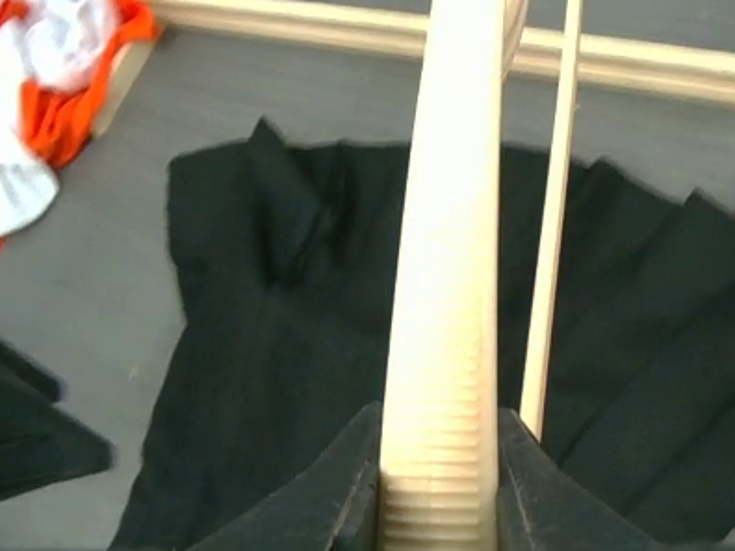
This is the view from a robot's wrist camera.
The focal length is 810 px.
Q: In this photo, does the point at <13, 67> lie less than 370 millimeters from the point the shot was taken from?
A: no
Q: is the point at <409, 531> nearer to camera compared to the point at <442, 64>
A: yes
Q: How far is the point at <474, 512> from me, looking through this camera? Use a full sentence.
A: Along the camera's viewing axis, the point at <474, 512> is 97 millimeters out.
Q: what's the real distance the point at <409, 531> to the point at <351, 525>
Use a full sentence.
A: Measured point to point, the point at <409, 531> and the point at <351, 525> are 15 millimeters apart.
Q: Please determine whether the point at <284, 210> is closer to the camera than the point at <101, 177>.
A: yes
